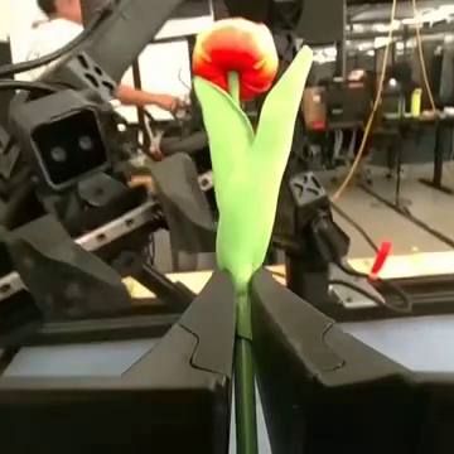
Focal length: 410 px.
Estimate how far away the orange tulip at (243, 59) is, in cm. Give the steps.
Physical size: about 3.4 cm
Edge pixels: (195, 43), (277, 70)
Apparent size = sqrt((277 - 195)^2 + (70 - 43)^2) = 86 px
Distance from the camera = focal length * physical size / apparent size = 410 * 3.4 / 86 = 16.2 cm
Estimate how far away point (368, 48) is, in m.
4.342
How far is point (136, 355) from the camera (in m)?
0.466
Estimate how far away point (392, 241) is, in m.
2.994
